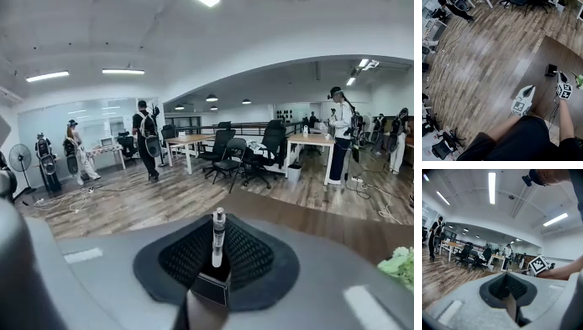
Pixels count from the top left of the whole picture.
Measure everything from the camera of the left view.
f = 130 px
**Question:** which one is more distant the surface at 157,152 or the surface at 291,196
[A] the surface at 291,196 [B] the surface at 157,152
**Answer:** B

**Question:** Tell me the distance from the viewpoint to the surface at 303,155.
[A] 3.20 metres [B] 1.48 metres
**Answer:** A

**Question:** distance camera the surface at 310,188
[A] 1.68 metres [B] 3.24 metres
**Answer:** A

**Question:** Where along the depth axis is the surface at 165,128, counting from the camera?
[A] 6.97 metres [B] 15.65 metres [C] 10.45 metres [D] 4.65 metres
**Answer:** D

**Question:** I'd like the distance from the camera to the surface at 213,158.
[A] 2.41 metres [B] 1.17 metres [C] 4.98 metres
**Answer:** A

